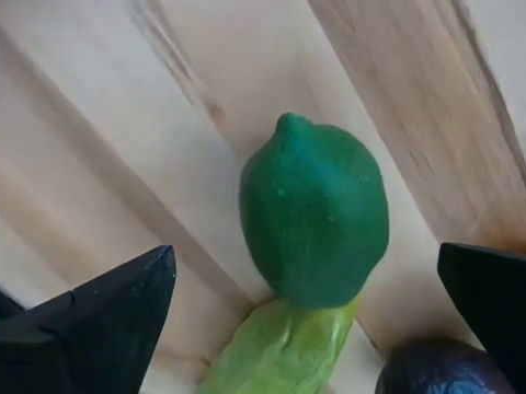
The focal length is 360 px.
<question>how much distance between gripper fingers and the green lime near (313, 211)
Measure in inches.</question>
<answer>0.6 inches.</answer>
<question>Report fingertip-to-paler green vegetable near (281, 350) range.
Options: 2.3 inches | 5.3 inches | 1.5 inches | 3.5 inches</question>
<answer>2.3 inches</answer>
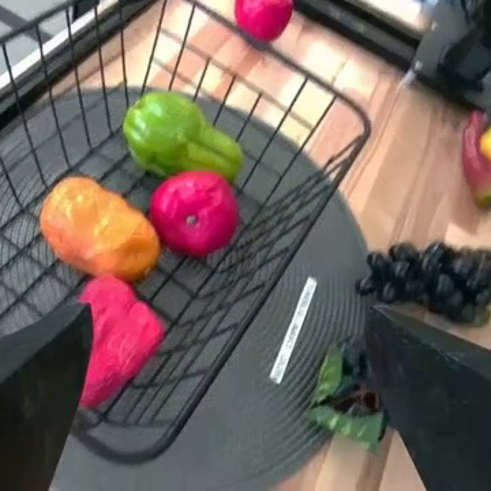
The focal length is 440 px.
<question>how much distance between gripper fingers and the green pepper
Options: 3.9 inches | 6.4 inches | 10.5 inches | 2.4 inches</question>
<answer>10.5 inches</answer>
<question>Report fingertip-to-red apple range.
Options: 4.5 inches | 8.7 inches | 2.4 inches</question>
<answer>8.7 inches</answer>
